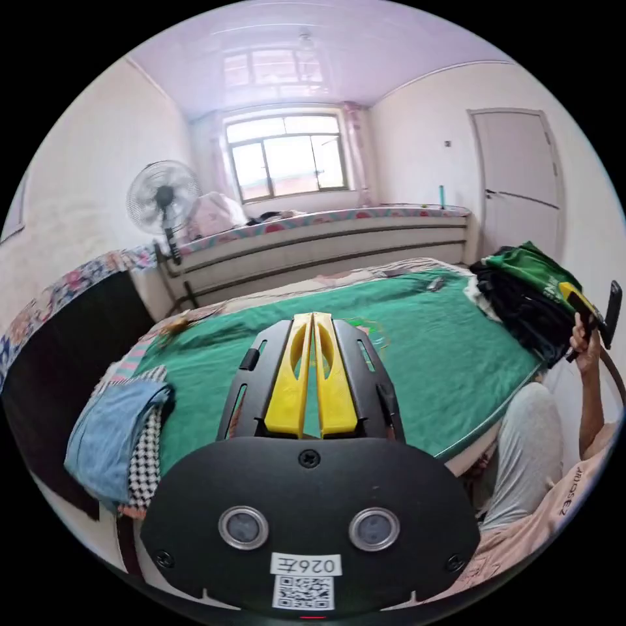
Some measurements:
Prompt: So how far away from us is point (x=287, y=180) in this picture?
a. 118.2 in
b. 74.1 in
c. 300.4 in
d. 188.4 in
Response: a

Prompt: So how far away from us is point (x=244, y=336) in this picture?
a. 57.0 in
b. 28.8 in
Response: b

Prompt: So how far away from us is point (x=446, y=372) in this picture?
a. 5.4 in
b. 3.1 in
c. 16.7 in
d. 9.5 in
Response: c

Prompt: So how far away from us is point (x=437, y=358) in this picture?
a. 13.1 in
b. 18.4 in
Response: b

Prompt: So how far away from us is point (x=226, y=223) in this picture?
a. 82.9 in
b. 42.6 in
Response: a

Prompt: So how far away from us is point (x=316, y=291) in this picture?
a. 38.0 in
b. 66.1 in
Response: a

